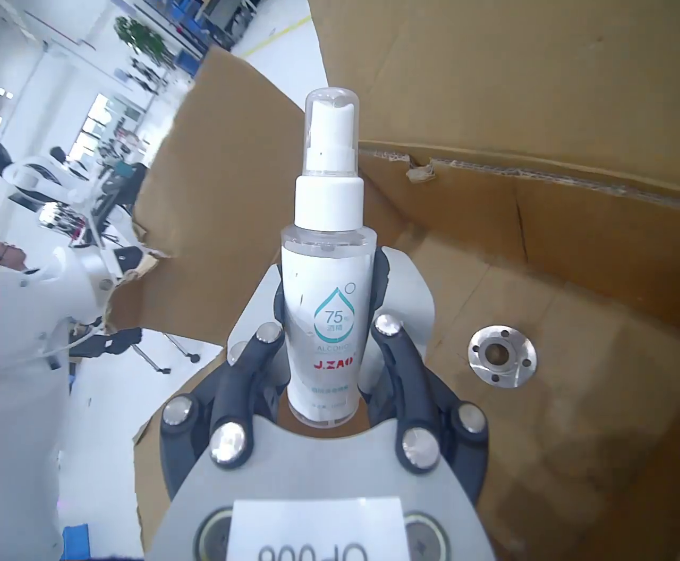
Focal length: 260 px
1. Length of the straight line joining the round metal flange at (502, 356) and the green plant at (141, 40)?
Roughly 637.4 cm
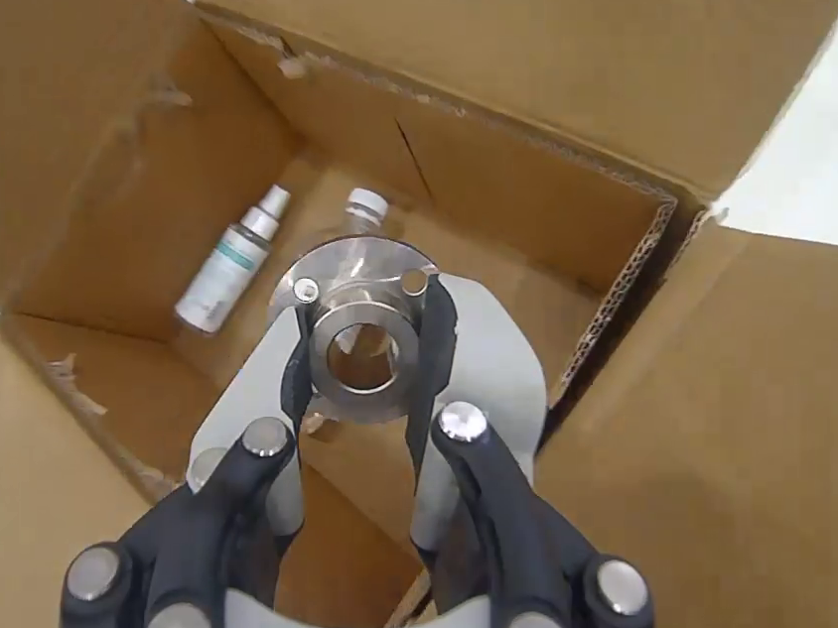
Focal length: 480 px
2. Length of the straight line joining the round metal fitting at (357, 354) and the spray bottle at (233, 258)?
Roughly 28.4 cm
